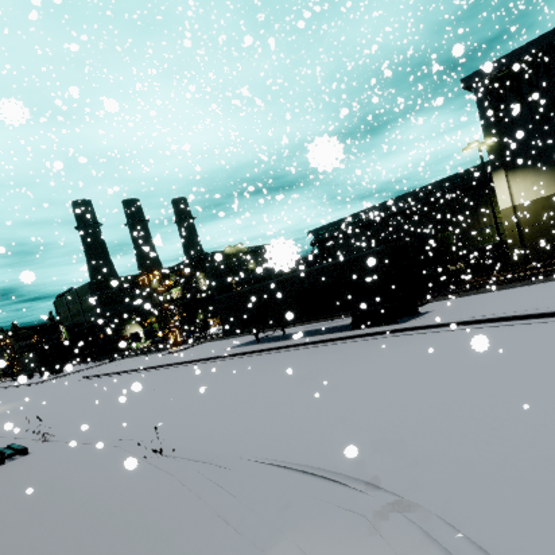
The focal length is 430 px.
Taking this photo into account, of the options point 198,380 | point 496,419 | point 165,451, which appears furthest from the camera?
point 198,380

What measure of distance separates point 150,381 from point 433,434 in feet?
71.9

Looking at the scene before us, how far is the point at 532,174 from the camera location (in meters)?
31.9

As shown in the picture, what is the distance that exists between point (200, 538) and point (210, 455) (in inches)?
118

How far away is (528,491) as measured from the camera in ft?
14.1

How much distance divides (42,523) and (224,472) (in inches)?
120

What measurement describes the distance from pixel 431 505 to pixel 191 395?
1375 centimetres

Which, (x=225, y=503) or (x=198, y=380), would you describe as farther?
(x=198, y=380)

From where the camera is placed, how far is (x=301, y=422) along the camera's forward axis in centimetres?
949

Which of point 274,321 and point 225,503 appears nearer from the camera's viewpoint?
point 225,503

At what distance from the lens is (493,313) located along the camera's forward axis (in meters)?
14.9

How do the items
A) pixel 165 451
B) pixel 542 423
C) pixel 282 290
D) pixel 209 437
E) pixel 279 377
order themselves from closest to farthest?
pixel 542 423, pixel 165 451, pixel 209 437, pixel 279 377, pixel 282 290

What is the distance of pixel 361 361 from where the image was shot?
567 inches

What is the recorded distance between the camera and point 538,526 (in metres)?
3.72

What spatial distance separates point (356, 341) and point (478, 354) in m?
8.75

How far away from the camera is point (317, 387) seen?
12480 millimetres

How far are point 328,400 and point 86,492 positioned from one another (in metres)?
5.44

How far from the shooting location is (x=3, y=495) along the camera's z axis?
9.75 meters

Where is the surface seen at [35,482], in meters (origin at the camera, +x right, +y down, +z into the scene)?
(-5.28, 4.62, 9.98)

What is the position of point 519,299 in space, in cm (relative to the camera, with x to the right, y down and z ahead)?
(994, 95, 1647)

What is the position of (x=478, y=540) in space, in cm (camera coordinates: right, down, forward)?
(199, 262, 379)

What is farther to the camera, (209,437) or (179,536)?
(209,437)

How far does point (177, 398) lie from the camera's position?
17602mm
